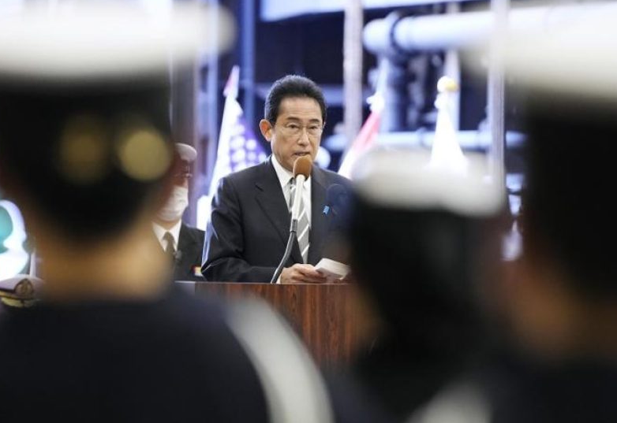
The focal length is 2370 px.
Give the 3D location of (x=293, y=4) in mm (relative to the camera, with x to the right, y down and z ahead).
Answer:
(-133, -1885, 21485)

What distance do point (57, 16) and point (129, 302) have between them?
277mm

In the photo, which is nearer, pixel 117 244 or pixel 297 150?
pixel 117 244

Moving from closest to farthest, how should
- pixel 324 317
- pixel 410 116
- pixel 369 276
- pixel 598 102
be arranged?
1. pixel 598 102
2. pixel 369 276
3. pixel 324 317
4. pixel 410 116

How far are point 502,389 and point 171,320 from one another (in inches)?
13.5

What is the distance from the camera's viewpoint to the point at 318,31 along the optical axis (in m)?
22.3

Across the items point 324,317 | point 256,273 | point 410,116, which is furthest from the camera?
point 410,116

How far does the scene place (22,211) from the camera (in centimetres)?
212

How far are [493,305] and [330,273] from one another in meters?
4.19

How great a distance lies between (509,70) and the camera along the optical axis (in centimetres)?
183

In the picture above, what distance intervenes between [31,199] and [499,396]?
1.70ft

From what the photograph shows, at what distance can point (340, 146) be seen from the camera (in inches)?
821

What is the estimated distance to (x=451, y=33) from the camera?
19.9 m

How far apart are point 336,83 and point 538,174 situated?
67.3 ft

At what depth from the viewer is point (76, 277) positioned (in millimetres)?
2090

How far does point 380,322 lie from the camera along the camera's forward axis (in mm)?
2061

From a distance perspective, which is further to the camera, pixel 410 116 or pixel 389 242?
pixel 410 116

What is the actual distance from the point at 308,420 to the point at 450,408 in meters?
0.14

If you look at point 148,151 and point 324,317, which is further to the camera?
point 324,317

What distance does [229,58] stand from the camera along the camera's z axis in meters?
21.4

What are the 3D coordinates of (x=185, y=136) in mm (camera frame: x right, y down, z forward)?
(-123, -75, 2367)

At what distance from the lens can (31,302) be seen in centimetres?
212

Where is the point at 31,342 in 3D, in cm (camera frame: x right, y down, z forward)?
(-23, 11, 201)
